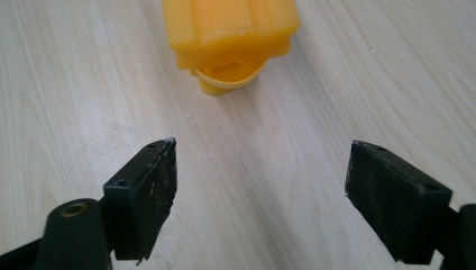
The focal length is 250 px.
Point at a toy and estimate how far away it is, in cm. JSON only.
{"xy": [230, 39], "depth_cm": 12.8}
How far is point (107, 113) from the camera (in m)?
0.20
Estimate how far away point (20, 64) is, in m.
0.21
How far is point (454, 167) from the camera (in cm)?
19.8
